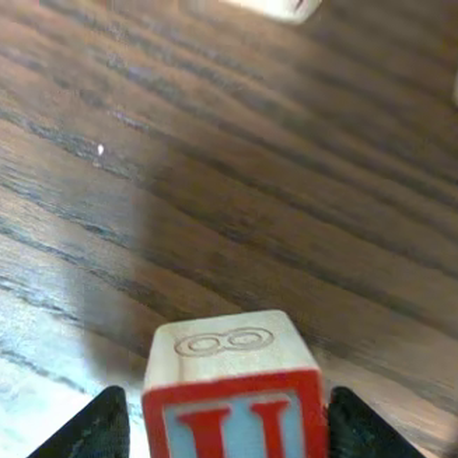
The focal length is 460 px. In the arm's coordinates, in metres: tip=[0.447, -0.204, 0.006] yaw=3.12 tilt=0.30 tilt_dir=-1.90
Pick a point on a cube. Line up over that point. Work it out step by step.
Cube: pixel (236, 425)
Going straight down, the gripper lands at: (217, 413)
Offset right in the image: about 0.002 m
Offset up in the image: about 0.009 m, after correcting for the viewing angle (in raw pixels, the point is below the landing spot)
Image right, in the arm's axes = (cos(yaw), sin(yaw)) = (cos(3.12), sin(3.12)) = (-1.000, 0.022)
Image up, in the arm's axes = (-sin(yaw), cos(yaw)) = (-0.022, -1.000)
Move = offset right * image right + offset up * image up = 0.002 * (-1.000, 0.022) + 0.009 * (-0.022, -1.000) = (-0.002, -0.009) m
Goal = tip + move = (0.447, -0.204) + (-0.002, -0.009) = (0.445, -0.213) m
Length of the move = sqrt((-0.002)^2 + (-0.009)^2) = 0.009 m
Lined up before the move (within 0.02 m)? 0.009 < 0.02, so yes
